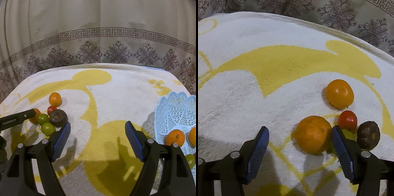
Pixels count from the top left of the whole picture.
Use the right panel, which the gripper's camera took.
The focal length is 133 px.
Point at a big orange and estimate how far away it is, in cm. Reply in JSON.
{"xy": [313, 134], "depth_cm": 11.6}
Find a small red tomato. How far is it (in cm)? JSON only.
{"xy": [348, 119], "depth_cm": 15.0}
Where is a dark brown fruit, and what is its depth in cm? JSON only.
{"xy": [369, 135], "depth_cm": 13.9}
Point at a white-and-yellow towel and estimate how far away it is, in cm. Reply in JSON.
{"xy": [226, 98], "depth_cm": 13.6}
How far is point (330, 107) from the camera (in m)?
0.18
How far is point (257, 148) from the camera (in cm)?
8.5
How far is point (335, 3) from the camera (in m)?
0.33
